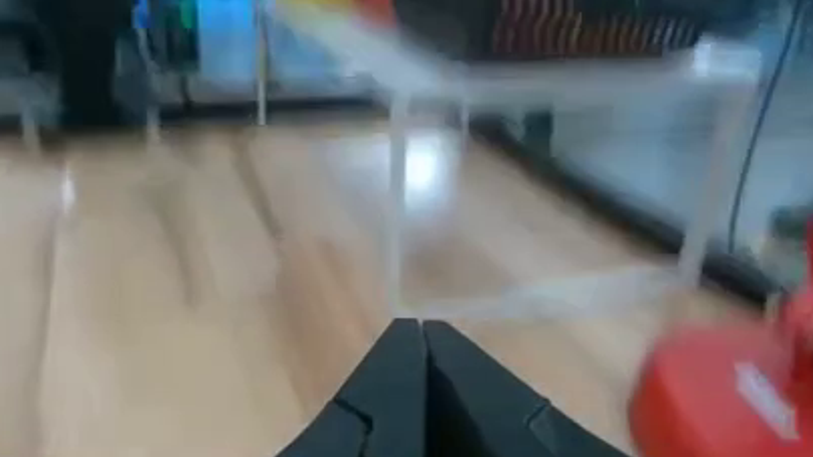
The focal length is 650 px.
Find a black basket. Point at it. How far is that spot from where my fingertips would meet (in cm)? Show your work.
Where the fingertips would meet: pixel (430, 346), depth: about 10.9 cm
Black basket: pixel (490, 7), depth: about 27.3 cm
Ahead = object depth - fingertip depth = 27.3 - 10.9 = 16.4 cm
Right of the fingertips: about 4.1 cm
Down from the fingertips: about -11.4 cm
Straight-line distance = sqrt(ahead^2 + right^2 + down^2) = sqrt(16.4^2 + 4.1^2 + (-11.4)^2) = 20.4 cm
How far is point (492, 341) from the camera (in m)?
0.349
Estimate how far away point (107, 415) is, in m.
0.286
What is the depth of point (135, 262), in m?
0.407
